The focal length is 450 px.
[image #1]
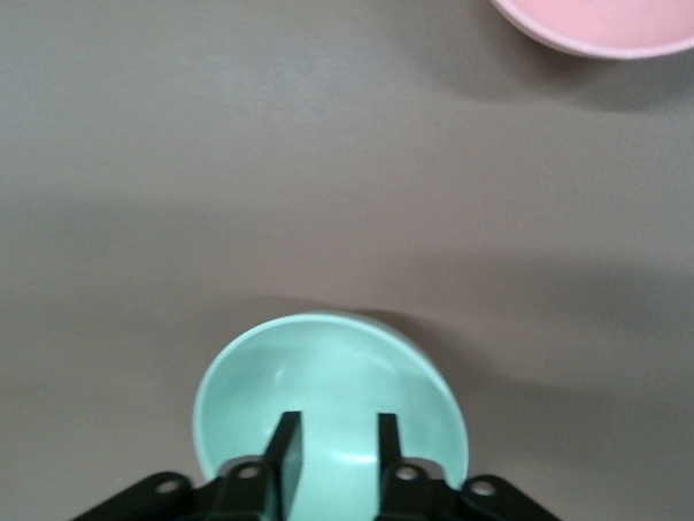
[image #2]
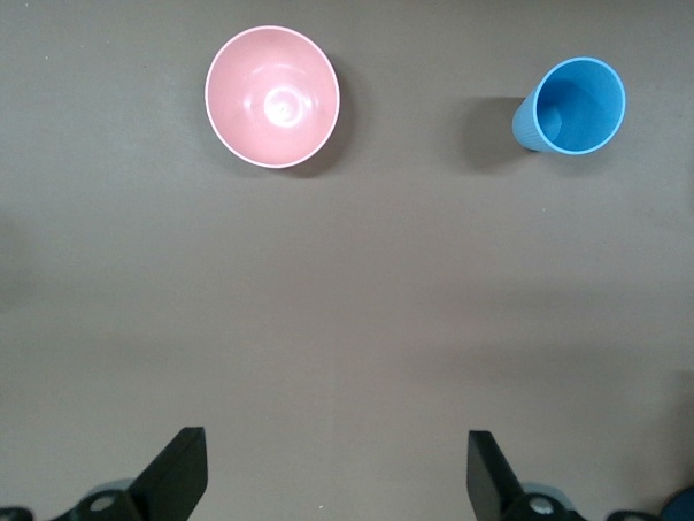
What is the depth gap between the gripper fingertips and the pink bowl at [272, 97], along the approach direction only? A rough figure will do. 35 centimetres forward.
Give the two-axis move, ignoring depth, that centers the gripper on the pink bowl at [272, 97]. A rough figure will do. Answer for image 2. Move 9 centimetres left and 22 centimetres up.
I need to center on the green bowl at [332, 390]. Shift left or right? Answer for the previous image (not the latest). Hmm, left.
